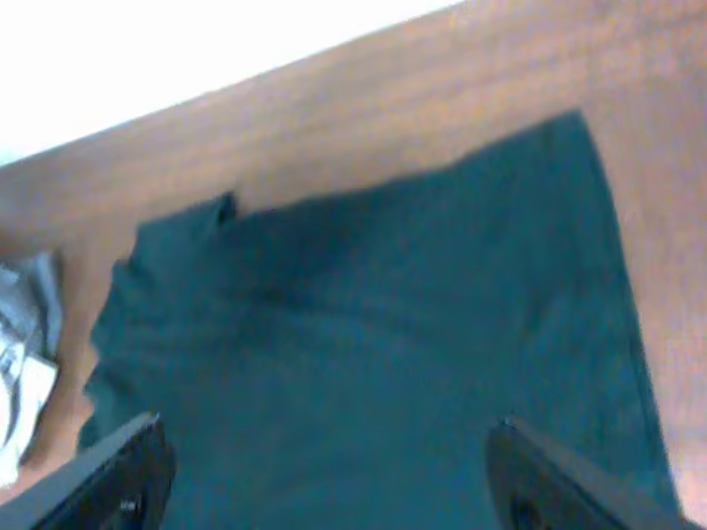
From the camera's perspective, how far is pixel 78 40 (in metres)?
0.541

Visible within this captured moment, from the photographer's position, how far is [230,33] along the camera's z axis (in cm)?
53.0

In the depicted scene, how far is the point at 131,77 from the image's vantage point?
1.973 feet

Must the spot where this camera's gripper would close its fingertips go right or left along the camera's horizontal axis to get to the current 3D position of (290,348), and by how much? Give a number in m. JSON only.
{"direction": "left", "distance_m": 0.054}

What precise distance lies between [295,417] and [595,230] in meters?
0.292

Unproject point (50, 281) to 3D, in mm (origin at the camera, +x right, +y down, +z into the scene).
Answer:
(-418, 23, 633)

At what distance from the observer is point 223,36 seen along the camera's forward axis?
535mm

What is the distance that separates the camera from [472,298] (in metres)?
0.392

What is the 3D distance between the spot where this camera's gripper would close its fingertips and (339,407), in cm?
33.0

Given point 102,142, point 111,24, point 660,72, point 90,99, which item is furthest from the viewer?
point 102,142

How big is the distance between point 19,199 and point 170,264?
420mm

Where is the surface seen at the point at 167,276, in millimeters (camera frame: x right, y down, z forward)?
(-220, 13, 552)

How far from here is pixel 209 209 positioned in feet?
1.810

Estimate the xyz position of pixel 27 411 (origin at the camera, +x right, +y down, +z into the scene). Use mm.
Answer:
(-397, 178, 554)

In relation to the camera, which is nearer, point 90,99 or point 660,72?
point 660,72

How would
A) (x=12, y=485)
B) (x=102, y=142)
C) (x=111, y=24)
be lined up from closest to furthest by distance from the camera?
(x=111, y=24) < (x=12, y=485) < (x=102, y=142)

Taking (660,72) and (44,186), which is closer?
(660,72)

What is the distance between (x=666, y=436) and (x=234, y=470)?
343 millimetres

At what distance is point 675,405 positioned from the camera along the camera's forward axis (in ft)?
1.041

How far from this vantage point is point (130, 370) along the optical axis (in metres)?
0.534

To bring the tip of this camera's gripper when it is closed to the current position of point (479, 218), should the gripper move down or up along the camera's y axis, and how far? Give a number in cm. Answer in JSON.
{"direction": "up", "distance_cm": 7.4}

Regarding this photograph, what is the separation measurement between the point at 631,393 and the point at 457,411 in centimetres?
11.7

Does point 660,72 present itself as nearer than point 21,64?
Yes

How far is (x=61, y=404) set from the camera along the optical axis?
0.573m

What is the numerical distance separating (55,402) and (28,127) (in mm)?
430

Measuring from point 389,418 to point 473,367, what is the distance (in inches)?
3.15

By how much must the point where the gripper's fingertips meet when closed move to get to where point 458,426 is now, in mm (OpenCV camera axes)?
(85, 88, 273)
